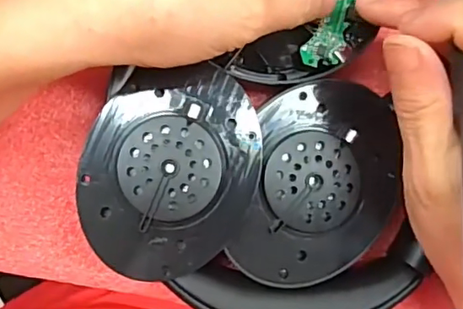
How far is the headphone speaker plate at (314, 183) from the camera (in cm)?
22.7
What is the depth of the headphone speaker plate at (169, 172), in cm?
21.9
